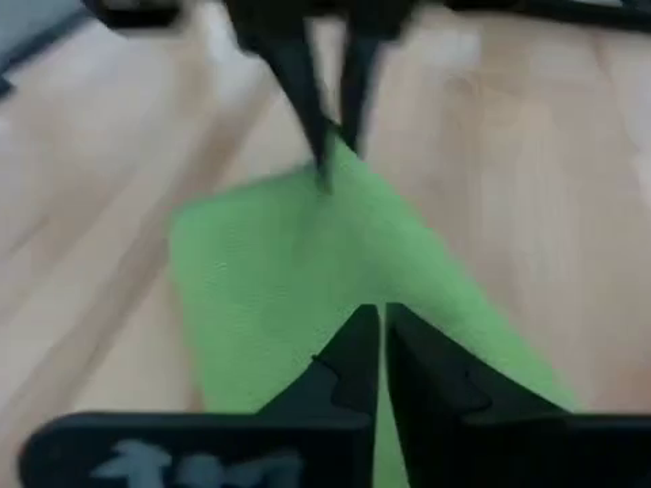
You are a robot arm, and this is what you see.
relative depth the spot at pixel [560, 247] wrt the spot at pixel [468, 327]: 35mm
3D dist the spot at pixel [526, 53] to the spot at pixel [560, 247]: 222mm
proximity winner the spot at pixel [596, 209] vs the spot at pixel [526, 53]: the spot at pixel [596, 209]
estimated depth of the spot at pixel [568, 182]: 250mm
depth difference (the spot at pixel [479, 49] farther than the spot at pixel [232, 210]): 148mm
